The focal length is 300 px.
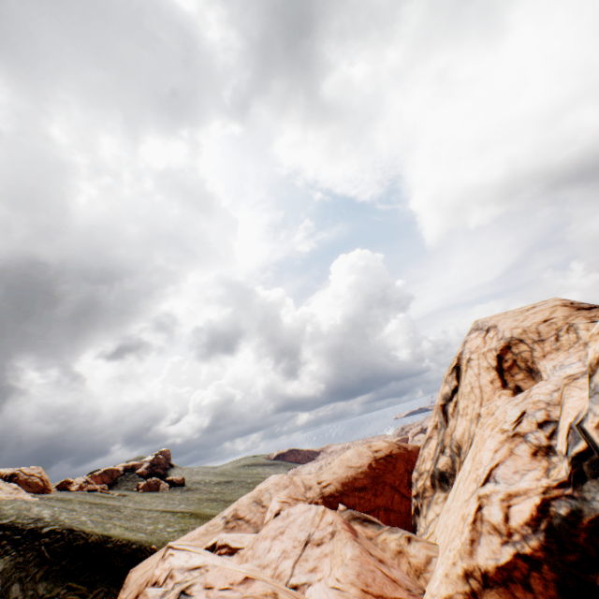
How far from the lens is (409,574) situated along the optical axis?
12.1 m

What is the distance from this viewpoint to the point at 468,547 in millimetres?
8492

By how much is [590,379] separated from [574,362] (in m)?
4.37

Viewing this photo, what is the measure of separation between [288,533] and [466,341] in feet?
45.1

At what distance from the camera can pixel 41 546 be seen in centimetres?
2731

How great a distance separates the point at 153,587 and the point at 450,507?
40.5 feet

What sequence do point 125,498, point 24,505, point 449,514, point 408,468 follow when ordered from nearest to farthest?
point 449,514 → point 408,468 → point 24,505 → point 125,498

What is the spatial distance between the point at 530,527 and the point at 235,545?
48.3ft

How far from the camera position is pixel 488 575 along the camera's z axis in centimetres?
778

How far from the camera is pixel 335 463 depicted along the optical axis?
2528 centimetres

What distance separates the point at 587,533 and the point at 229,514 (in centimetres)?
2205

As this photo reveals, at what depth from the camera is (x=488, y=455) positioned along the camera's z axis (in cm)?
1039

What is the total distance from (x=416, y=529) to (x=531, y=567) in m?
13.1

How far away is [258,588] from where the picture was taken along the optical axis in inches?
340

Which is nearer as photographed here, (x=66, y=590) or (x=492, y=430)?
(x=492, y=430)

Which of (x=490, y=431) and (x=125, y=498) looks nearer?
(x=490, y=431)

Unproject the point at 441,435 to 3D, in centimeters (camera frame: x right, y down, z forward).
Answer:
(823, 791, 1739)

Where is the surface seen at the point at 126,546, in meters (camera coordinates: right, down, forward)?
(-16.66, 23.79, 28.89)

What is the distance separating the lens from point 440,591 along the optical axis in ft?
28.9

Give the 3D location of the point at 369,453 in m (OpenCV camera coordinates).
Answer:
(5.78, 12.77, 24.84)

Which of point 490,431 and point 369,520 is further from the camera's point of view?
point 369,520

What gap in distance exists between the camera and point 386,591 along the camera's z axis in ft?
29.6

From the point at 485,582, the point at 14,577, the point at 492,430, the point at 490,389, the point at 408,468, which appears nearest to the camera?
the point at 485,582
